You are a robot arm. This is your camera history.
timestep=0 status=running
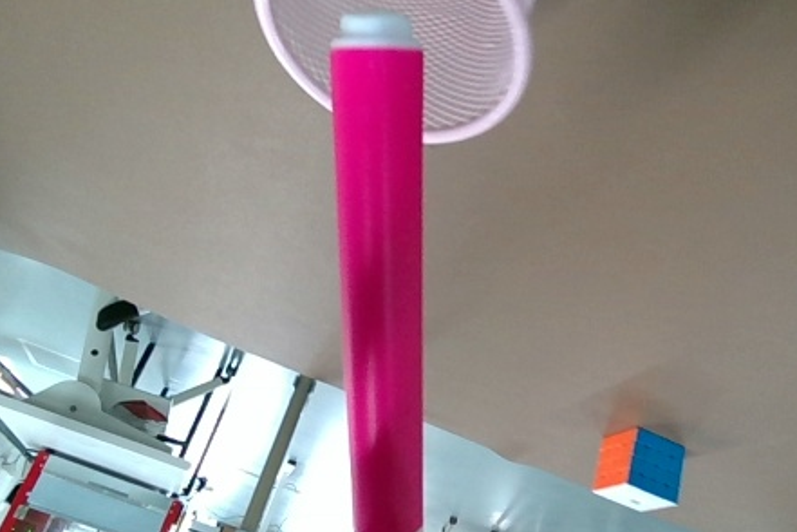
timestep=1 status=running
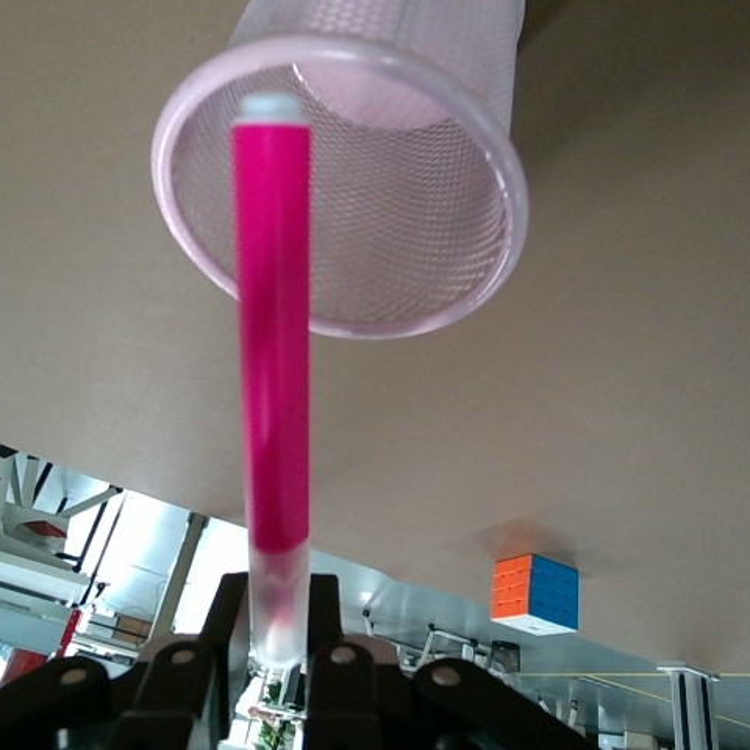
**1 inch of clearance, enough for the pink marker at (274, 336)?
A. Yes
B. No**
A. Yes

